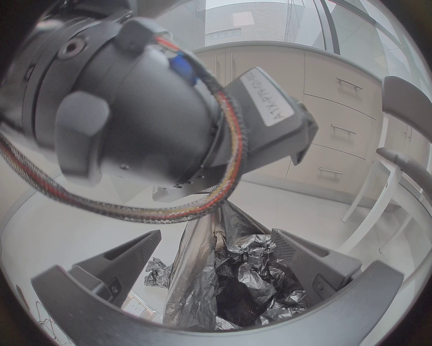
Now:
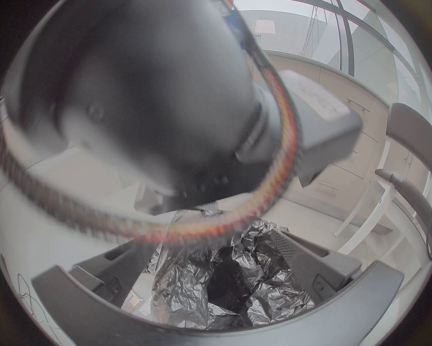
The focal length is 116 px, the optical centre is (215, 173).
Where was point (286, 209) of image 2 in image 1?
[289, 201]
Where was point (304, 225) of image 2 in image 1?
[310, 215]
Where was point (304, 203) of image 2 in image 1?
[307, 191]
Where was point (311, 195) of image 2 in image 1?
[314, 183]
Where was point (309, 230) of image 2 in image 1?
[316, 219]
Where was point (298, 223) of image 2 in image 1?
[303, 213]
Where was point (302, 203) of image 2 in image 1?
[306, 192]
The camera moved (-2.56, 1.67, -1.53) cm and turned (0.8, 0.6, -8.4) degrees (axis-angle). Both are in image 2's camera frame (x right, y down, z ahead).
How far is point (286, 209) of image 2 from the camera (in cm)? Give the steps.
Match in image 1: (289, 201)
Lens distortion: too large to triangulate
Estimated depth ~ 61.8 cm
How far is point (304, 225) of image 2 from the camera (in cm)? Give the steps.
Match in image 1: (310, 215)
Lens distortion: too large to triangulate
Estimated depth ~ 50.9 cm
